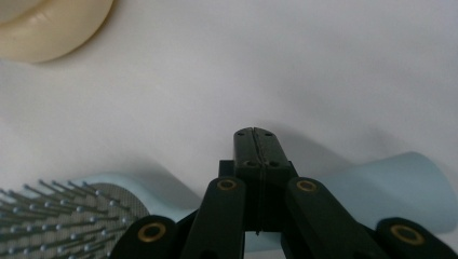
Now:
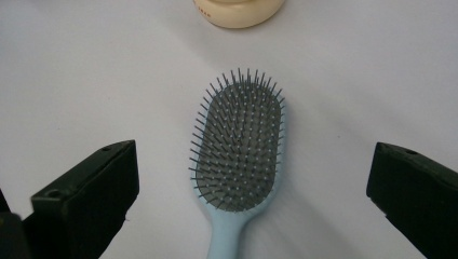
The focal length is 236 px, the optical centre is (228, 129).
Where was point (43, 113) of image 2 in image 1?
out of view
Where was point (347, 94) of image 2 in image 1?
[222, 152]
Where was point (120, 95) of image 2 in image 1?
out of view
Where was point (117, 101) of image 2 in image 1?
out of view
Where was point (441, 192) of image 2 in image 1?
on the gripper
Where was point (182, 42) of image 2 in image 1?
out of view
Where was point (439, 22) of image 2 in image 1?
out of view
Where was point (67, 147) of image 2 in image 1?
out of view
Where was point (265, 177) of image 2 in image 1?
out of view
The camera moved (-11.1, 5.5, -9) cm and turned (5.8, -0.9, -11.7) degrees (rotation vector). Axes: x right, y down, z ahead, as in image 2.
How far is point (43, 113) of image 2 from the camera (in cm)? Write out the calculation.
Same point in image 1: out of view, so can't triangulate
Depth ≈ 24.9 cm
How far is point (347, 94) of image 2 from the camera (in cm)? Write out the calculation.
Same point in image 1: (222, 152)
Lens distortion: small
Corrected for the turn = (222, 152) rotated by (-5.8, 0.9, 11.7) degrees = (219, 175)
Disparity in x = 219 - 347 = -128 px
Pixels from centre = 219 - 228 = -9 px
Depth = (focal length × move right - pixels from centre × move ahead) / disparity = (236 × (-11.1) - (-9) × (-9)) / (-128) = (-2619.6 - 81) / (-128) = -2700.6 / (-128) = 21.1 cm
